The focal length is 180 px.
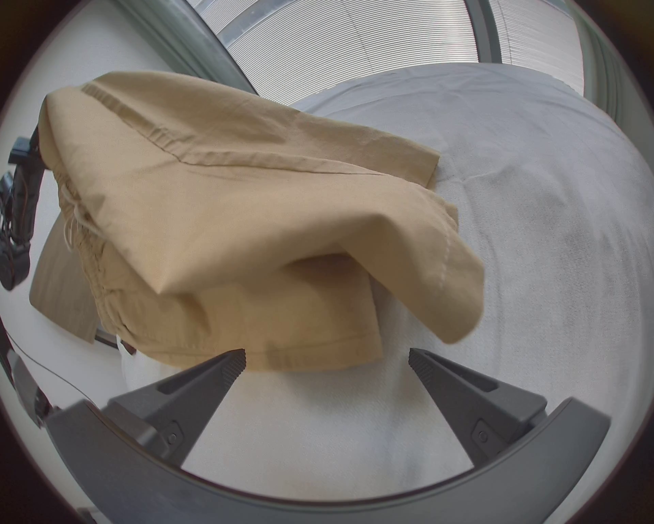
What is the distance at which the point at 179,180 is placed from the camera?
109mm

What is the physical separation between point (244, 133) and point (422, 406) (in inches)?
9.50

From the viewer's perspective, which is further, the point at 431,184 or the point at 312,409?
the point at 431,184

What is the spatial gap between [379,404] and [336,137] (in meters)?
0.207

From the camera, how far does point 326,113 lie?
0.358m

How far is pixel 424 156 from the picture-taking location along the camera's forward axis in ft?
0.426

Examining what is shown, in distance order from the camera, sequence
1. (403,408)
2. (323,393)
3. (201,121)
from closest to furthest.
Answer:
(403,408)
(323,393)
(201,121)

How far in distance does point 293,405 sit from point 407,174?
7.82 inches

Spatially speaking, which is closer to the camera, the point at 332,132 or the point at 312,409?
the point at 312,409

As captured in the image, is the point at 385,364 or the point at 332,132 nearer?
the point at 385,364

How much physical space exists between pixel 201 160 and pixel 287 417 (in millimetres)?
202

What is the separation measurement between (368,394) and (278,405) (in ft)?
0.215

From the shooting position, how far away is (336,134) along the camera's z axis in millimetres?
144

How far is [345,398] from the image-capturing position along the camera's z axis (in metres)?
0.088

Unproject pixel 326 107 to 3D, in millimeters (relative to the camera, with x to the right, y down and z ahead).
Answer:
(-1, -442, 404)

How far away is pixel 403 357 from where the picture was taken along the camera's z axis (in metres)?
0.086

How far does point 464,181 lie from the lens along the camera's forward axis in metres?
0.115

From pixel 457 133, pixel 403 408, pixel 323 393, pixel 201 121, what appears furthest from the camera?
pixel 457 133

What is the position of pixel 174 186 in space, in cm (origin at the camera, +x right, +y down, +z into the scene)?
(-12.4, -6.2, 10.8)

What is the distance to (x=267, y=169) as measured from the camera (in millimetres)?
111

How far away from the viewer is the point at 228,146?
0.126 metres

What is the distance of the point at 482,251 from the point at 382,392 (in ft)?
0.341

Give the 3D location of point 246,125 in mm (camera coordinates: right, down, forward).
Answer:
(-76, -130, 133)
